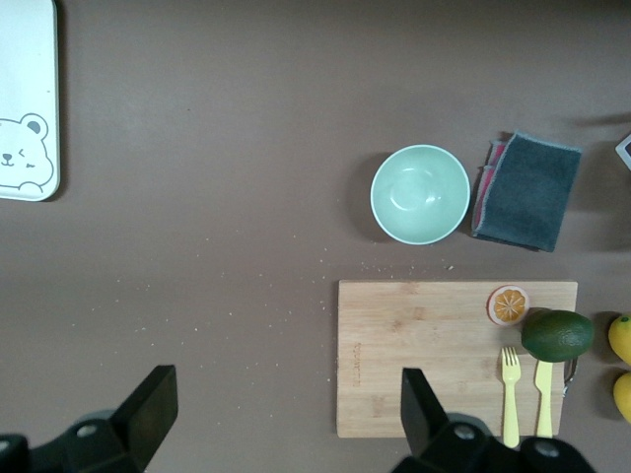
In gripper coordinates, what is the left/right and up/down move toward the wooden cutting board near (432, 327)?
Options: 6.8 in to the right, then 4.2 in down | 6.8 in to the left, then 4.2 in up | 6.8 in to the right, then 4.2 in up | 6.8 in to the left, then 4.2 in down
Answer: 6.8 in to the right, then 4.2 in down
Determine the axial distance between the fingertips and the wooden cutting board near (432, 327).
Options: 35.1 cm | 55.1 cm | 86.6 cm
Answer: 35.1 cm
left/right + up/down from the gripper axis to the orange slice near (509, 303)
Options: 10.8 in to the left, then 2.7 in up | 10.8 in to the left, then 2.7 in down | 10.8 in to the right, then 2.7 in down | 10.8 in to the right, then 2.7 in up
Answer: 10.8 in to the right, then 2.7 in down
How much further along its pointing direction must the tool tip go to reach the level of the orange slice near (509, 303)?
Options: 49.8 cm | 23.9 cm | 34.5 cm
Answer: 34.5 cm
